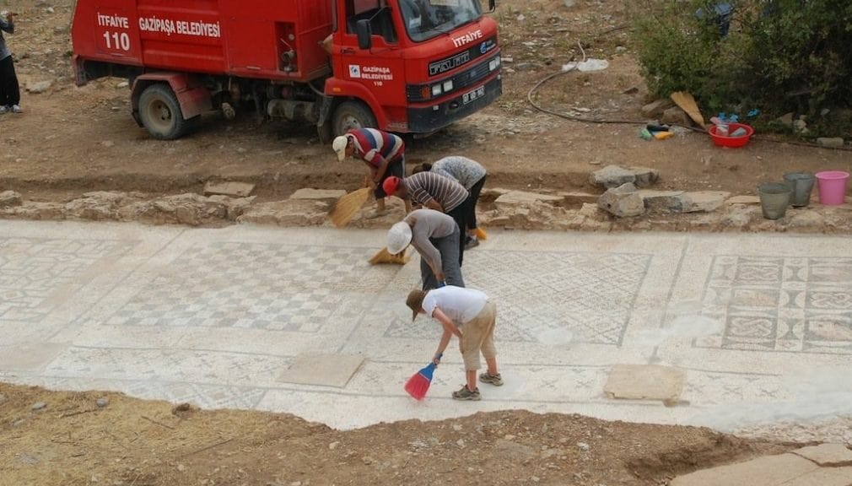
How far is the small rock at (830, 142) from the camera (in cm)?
1369.5
